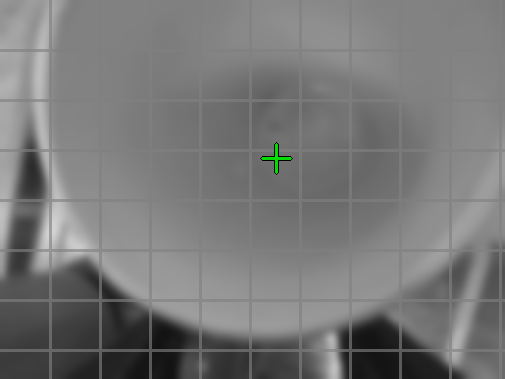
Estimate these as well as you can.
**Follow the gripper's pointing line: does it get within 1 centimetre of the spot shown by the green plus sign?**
no

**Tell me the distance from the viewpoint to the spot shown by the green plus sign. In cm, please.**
about 14.8 centimetres

